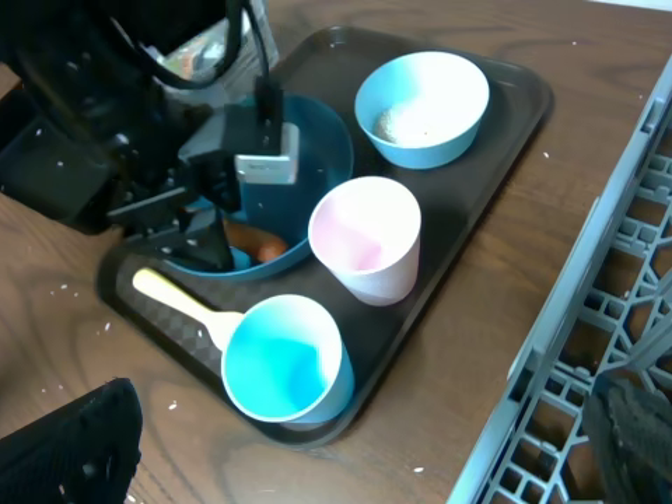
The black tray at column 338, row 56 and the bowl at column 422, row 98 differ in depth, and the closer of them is the bowl.
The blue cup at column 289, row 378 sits 13.2 in from the camera.
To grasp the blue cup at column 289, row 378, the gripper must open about 3.0 in.
